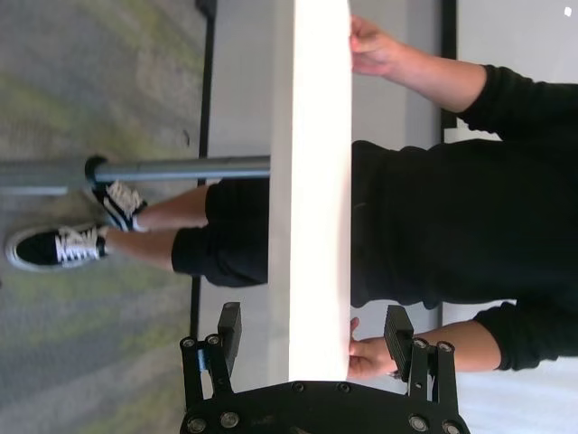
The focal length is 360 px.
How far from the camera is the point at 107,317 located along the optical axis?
1.09 meters

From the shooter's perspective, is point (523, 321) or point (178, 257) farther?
point (178, 257)

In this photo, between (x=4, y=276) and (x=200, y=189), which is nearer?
(x=4, y=276)

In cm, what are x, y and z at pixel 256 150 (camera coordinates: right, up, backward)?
(-14.1, 29.4, -153.4)

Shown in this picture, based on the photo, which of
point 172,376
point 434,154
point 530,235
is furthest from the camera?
point 172,376

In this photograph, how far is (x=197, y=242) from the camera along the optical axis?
838 mm

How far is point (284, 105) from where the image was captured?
241 mm

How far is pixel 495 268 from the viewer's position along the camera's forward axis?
65.5 cm

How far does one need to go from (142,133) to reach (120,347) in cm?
72.0

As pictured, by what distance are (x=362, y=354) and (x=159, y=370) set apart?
1.02 meters

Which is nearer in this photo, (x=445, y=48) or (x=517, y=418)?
(x=517, y=418)

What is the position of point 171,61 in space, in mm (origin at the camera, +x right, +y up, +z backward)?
(-458, 613, -1375)

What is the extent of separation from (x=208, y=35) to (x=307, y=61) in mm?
1575

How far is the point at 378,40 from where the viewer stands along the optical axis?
60.2 cm

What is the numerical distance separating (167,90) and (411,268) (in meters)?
1.12

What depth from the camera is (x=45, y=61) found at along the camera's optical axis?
2.938 feet

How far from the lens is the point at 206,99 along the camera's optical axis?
160.3 cm

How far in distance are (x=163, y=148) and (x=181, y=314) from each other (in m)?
0.67

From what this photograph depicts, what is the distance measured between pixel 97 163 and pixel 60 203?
0.53 metres

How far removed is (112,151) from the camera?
110.6cm

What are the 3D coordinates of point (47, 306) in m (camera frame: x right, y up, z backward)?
(-0.622, -0.224, -0.909)

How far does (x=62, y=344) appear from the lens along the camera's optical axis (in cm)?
95.1

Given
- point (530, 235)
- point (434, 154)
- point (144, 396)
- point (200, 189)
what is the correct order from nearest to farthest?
point (530, 235) < point (434, 154) < point (200, 189) < point (144, 396)
